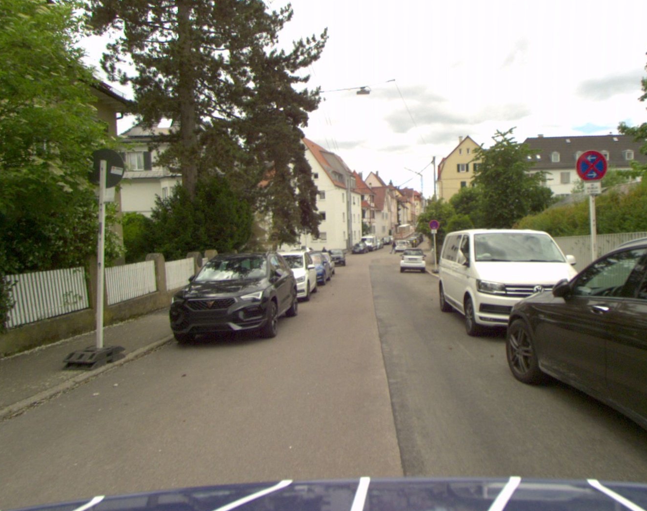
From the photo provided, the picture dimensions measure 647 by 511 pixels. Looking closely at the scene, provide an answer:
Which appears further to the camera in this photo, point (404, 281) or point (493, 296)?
point (404, 281)

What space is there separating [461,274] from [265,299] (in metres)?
3.70

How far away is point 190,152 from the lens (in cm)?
1654

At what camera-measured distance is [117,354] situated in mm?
8097

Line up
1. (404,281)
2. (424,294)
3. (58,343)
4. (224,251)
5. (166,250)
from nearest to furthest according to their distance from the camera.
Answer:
(58,343), (424,294), (166,250), (224,251), (404,281)

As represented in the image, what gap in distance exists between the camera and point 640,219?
9.03 meters

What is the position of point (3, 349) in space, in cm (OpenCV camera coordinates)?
(-485, 145, 737)

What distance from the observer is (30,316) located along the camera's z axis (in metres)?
8.11

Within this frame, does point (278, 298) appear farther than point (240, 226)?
No

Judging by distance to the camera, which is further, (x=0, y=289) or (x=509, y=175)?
(x=509, y=175)

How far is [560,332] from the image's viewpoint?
3906mm

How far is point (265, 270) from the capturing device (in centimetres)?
1001

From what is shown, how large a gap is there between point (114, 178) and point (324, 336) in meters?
4.62

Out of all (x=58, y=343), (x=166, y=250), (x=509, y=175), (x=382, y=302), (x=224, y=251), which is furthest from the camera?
(x=509, y=175)

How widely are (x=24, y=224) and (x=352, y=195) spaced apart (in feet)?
205

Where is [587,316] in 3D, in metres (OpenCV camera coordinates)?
(2.37, 0.55, 3.74)

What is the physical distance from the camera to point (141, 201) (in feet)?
126

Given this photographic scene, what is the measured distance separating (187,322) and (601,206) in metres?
10.3

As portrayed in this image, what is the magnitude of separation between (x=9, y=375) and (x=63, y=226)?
2784mm

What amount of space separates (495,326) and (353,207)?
210 ft

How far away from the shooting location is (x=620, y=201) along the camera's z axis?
10.0 metres

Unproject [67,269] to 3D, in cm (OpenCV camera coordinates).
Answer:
(-487, 26, 912)

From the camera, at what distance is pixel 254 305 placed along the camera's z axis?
8.04 m
